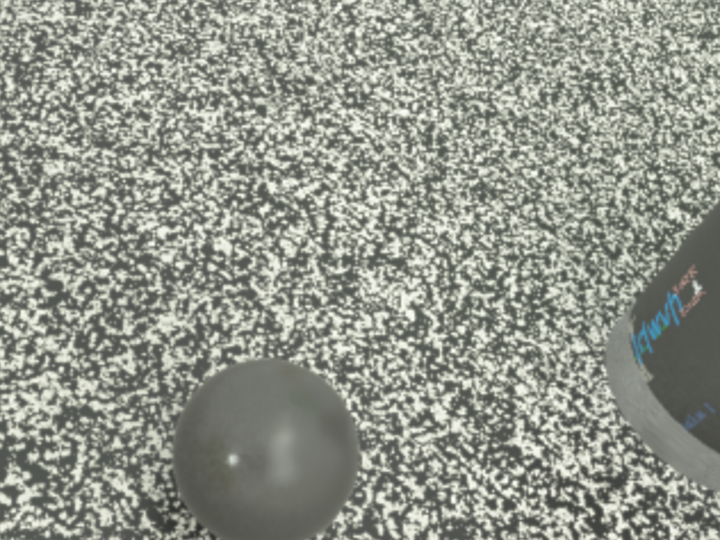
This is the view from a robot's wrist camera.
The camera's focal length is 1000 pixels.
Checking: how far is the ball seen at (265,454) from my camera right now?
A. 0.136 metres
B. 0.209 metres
B
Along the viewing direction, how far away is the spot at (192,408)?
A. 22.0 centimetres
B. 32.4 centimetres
A
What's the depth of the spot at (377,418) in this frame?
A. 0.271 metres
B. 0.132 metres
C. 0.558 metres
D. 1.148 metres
A
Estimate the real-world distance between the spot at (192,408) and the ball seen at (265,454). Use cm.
2.2 centimetres.
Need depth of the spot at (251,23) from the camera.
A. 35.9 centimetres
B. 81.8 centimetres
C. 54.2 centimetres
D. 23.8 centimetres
A
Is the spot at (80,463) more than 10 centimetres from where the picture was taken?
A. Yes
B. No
A
